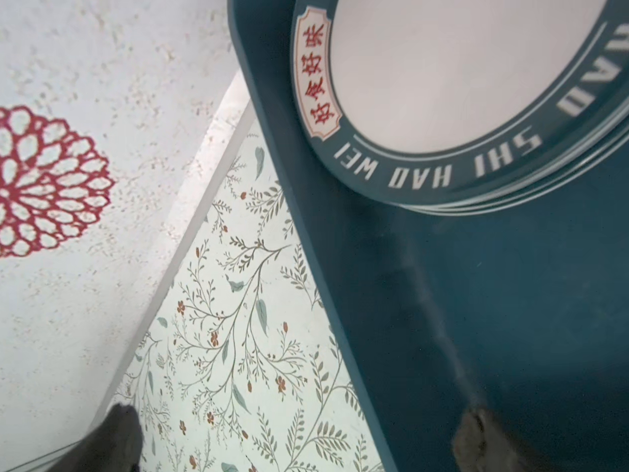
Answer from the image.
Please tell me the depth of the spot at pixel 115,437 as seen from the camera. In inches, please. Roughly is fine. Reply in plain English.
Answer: The z-distance from the camera to the spot at pixel 115,437 is 3 in.
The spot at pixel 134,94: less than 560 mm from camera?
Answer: Yep.
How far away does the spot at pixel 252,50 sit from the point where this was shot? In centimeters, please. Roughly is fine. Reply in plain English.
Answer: The spot at pixel 252,50 has a depth from the camera of 21 cm.
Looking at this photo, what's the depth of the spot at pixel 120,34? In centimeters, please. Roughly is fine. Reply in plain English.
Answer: The spot at pixel 120,34 lies at roughly 25 cm from the camera.
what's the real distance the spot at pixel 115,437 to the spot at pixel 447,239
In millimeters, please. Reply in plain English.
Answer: distance from the spot at pixel 115,437 to the spot at pixel 447,239 is roughly 177 mm
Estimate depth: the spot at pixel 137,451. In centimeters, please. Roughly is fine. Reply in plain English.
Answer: Relative to the camera, the spot at pixel 137,451 sits at a depth of 9 cm.
